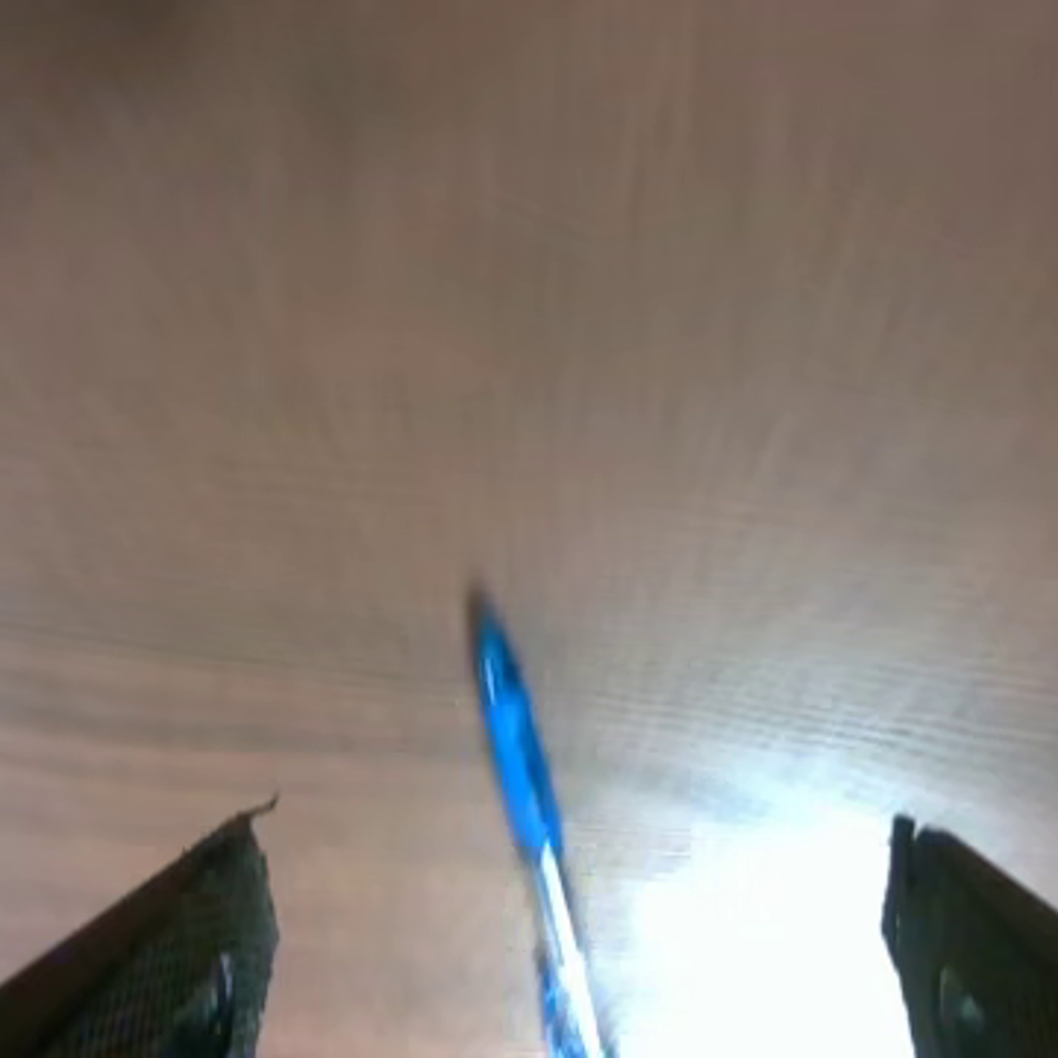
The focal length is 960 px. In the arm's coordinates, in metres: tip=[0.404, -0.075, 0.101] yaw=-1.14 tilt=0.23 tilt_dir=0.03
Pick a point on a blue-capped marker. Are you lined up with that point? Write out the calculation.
Blue-capped marker: pixel (521, 765)
Spot straight below the gripper: (542, 577)
Error right in the picture ≈ -0.006 m
Error up in the picture ≈ -0.044 m
Picture right, in the arm's axes = (cos(yaw), sin(yaw)) = (cos(-1.14), sin(-1.14)) = (0.418, -0.909)
Picture up, in the arm's axes = (-sin(yaw), cos(yaw)) = (0.909, 0.418)
Move = error right × picture right + error up × picture up = -0.006 × (0.418, -0.909) + (-0.044) × (0.909, 0.418) = (-0.043, -0.013) m
New position = tip + move = (0.404, -0.075) + (-0.043, -0.013) = (0.361, -0.088) m
Distance to move = √((-0.043)² + (-0.013)²) = 0.045 m
Lined up (within 0.02 m)? 0.045 ≥ 0.02, so no
